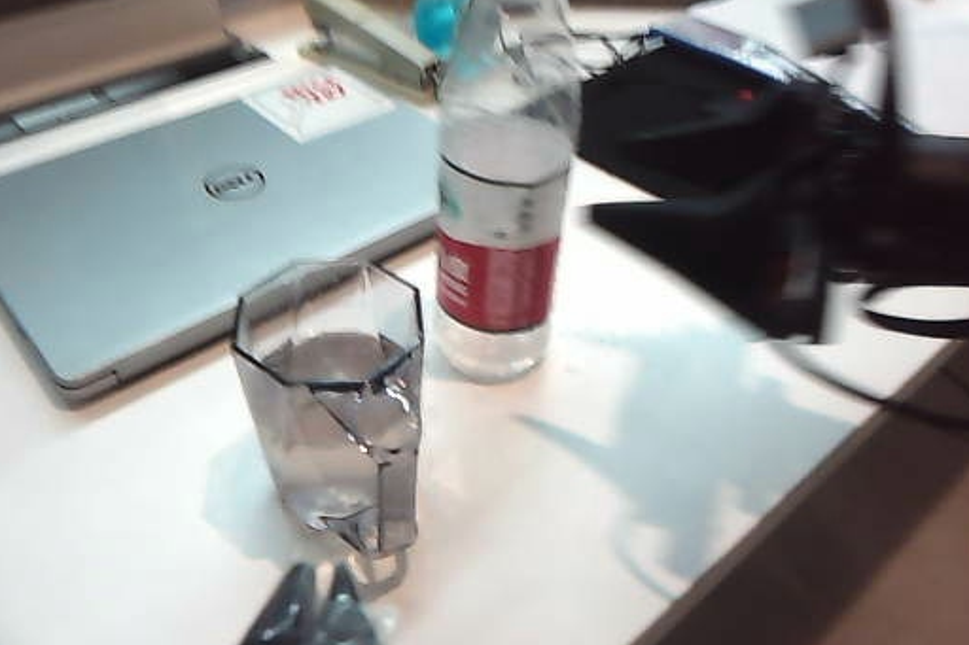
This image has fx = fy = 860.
Input: How far is it, along the gripper's heading, from the fingertips to the grey-tinted mug at pixel (x=335, y=403)?
Output: About 185 millimetres
